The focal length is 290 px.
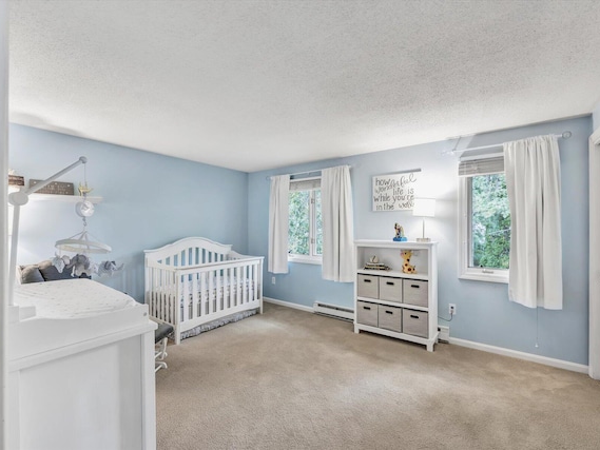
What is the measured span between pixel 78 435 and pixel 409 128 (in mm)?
3188

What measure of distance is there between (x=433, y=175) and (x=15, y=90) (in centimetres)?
384

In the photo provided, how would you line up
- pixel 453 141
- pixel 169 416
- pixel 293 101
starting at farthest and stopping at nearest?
pixel 453 141, pixel 293 101, pixel 169 416

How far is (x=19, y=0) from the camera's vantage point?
1.22 m

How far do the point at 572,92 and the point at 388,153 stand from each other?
1.75 m

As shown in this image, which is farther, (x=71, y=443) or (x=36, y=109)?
(x=36, y=109)

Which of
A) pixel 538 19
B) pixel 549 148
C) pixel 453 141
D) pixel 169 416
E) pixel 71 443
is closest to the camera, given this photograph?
pixel 71 443

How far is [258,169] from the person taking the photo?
4799 millimetres

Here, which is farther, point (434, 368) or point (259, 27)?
point (434, 368)

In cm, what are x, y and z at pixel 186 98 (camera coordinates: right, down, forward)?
(-87, -97, 218)

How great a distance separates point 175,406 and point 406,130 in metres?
3.12

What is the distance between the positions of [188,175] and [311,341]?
2849 millimetres

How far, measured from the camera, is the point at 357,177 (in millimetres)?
3932

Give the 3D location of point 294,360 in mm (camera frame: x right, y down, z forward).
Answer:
(-52, 1285, 2722)

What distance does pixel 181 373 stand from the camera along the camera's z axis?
96.5 inches

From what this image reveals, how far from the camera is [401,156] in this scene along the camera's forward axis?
359 centimetres

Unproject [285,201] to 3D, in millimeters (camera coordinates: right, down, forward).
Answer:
(-234, -362, 4491)

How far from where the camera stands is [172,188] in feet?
13.0

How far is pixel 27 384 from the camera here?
0.98 meters

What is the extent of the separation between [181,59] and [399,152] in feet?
8.94

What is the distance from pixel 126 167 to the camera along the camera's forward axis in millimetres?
3486

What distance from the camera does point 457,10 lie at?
53.0 inches

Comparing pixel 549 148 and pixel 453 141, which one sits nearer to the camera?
pixel 549 148
